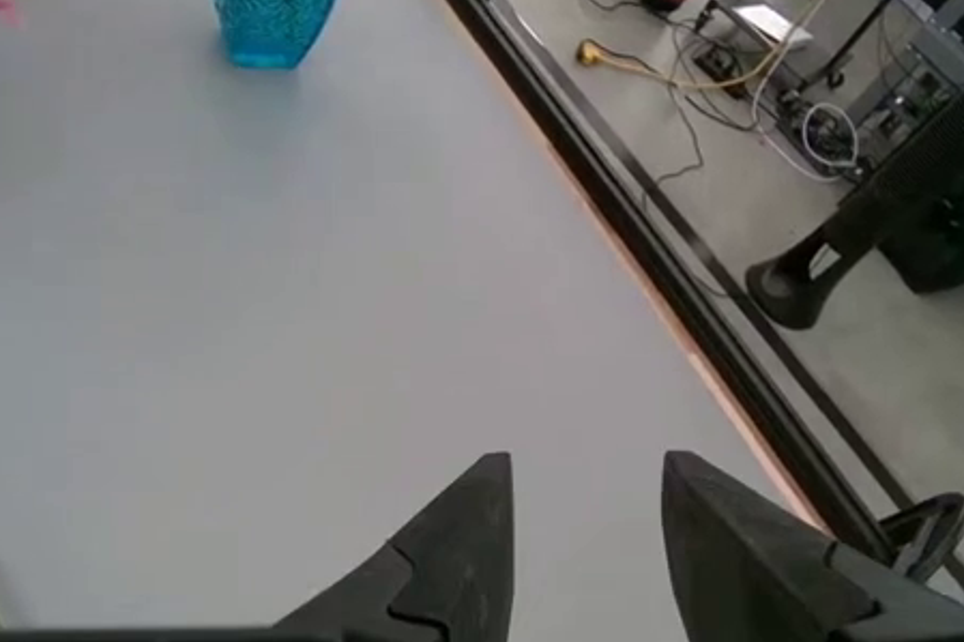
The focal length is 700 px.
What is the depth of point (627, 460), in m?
0.412
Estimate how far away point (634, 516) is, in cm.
39.0
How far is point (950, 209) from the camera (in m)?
2.523
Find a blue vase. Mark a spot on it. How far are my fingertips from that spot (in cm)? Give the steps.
Where the fingertips would meet: at (591, 486), depth ≈ 10.9 cm
Blue vase: at (271, 7), depth ≈ 43.2 cm
Ahead = object depth - fingertip depth = 43.2 - 10.9 = 32.3 cm
Right of the fingertips ≈ -16.8 cm
Down from the fingertips ≈ -24.3 cm
Distance = √(ahead² + right² + down²) = √(32.3² + (-16.8)² + (-24.3)²) = 43.8 cm
